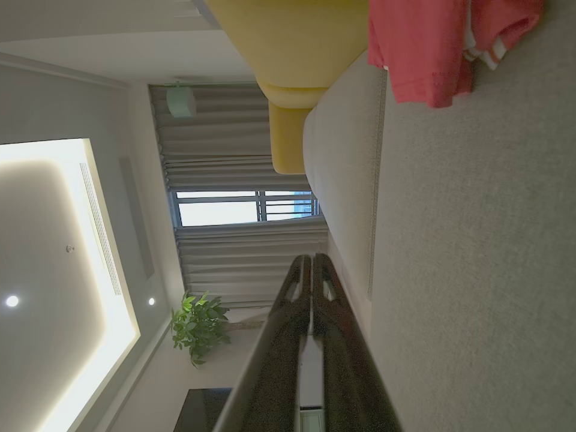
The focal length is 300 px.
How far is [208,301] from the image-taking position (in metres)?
3.511

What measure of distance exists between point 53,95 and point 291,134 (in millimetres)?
1919

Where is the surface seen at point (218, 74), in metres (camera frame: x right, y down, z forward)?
(-0.650, -1.332, 2.944)

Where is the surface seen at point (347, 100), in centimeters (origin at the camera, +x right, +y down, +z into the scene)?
(13.4, -26.0, 68.0)

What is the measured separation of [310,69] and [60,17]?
1490mm

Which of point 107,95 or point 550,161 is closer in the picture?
point 550,161

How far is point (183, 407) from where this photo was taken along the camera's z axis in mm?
2679

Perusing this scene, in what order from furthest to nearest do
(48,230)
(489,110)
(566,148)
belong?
(48,230) > (489,110) > (566,148)

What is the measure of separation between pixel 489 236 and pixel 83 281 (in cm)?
348.0

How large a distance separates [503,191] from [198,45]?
7.095 ft

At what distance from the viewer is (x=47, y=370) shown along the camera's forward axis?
2349mm

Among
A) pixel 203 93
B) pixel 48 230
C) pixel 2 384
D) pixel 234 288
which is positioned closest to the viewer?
pixel 2 384

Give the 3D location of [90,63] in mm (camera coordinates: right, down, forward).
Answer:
(-1460, -1127, 2334)

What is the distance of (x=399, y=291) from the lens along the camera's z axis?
28.9cm

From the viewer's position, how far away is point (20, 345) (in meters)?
2.155

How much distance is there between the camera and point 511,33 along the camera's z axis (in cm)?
13.4

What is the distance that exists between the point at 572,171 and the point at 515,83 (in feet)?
0.187

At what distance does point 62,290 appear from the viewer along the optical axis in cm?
261.6

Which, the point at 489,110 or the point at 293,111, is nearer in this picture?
the point at 489,110

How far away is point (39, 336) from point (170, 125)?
2453 millimetres

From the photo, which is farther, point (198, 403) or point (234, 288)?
point (234, 288)

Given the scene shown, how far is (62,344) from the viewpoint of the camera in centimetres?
253.6

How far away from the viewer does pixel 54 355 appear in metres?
2.442
